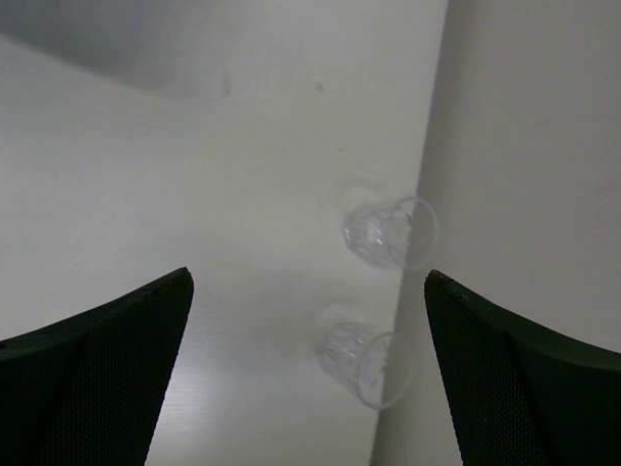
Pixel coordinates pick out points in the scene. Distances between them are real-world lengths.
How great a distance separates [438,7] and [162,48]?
1.074 feet

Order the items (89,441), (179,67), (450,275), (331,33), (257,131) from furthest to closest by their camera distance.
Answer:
(450,275), (331,33), (257,131), (179,67), (89,441)

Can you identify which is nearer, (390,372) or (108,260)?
(108,260)

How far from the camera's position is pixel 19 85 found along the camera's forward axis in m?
0.249

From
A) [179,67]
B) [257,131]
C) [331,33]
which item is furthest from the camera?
[331,33]

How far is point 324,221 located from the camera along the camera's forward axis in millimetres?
377

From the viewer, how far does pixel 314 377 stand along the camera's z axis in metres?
0.381

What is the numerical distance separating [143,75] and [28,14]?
0.232 feet

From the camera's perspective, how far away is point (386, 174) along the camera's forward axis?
16.40 inches

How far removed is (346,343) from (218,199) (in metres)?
0.182

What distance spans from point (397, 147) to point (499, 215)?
12.5 cm

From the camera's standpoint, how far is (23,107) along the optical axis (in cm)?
25.1

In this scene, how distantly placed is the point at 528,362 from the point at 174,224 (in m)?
0.273

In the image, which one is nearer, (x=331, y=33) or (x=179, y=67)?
(x=179, y=67)

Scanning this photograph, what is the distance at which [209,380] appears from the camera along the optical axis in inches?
12.83

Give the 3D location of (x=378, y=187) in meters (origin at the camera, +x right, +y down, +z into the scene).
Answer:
(0.071, -0.047, 0.411)

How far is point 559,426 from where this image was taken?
6.4cm

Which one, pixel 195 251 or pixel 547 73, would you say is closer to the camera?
pixel 195 251

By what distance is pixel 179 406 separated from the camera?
12.37 inches

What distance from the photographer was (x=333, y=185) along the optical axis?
0.380 metres

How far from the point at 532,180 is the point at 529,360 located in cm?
33.2

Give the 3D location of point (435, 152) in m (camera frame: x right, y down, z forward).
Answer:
(0.143, -0.092, 0.449)

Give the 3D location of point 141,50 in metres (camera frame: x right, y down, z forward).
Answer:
(-0.121, -0.131, 0.285)
